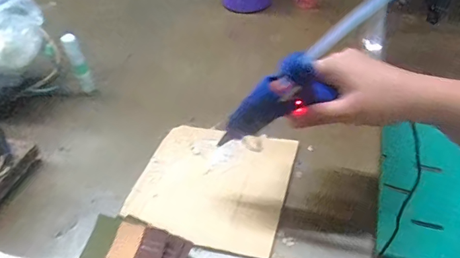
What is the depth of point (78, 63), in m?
0.508
